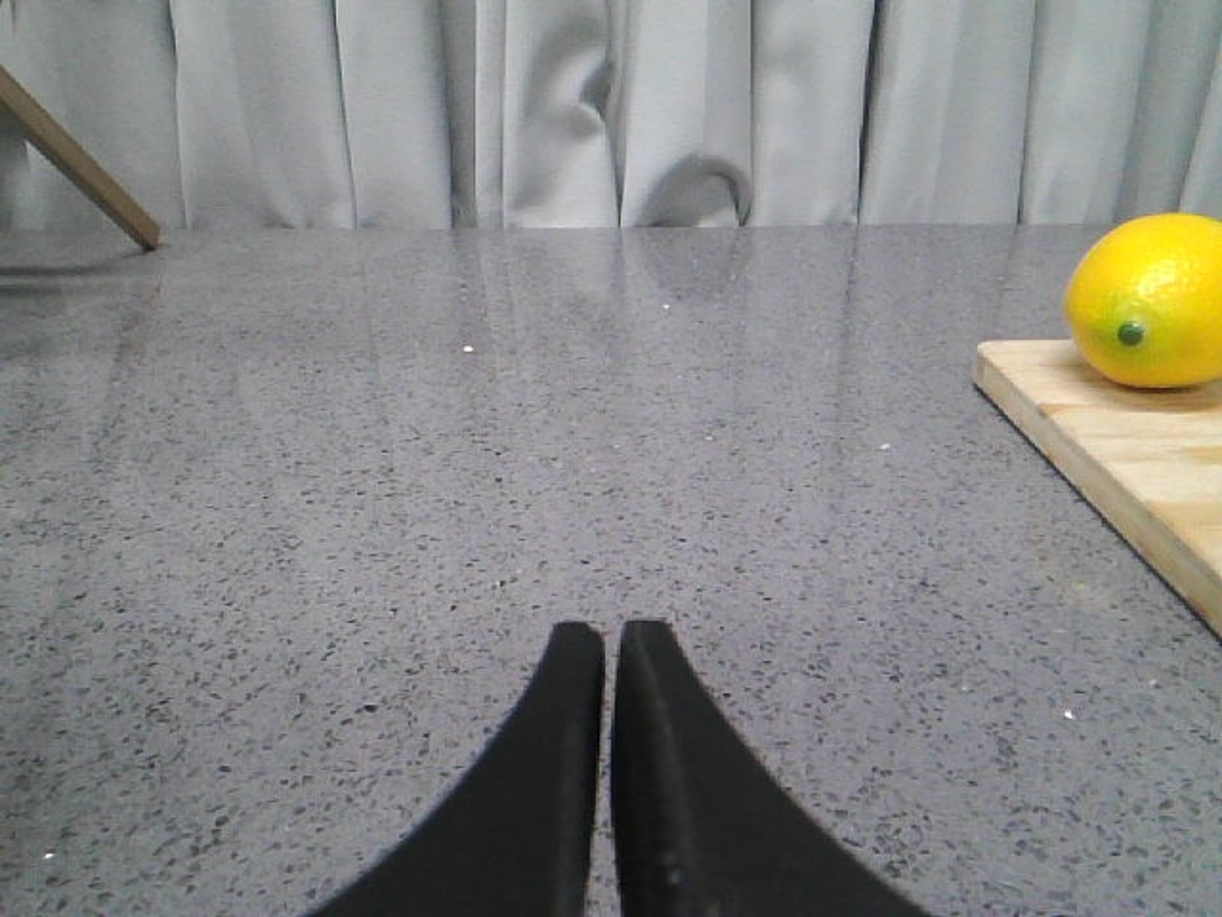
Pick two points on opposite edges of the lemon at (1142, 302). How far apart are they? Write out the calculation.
Real size ~ 6.5 cm
Endpoints: (1142, 216), (1142, 386)
Size in the image = 386 - 216 = 170 px
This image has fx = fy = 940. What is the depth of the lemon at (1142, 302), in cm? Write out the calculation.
Distance from the camera = focal length * real size / size in the image = 940 * 6.5 / 170 = 35.9 cm
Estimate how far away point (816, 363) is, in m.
0.449
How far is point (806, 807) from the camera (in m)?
0.203
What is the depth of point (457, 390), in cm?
42.1
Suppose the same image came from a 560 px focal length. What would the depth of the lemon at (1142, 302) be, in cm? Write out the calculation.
Distance from the camera = focal length * real size / size in the image = 560 * 6.5 / 170 = 21.4 cm
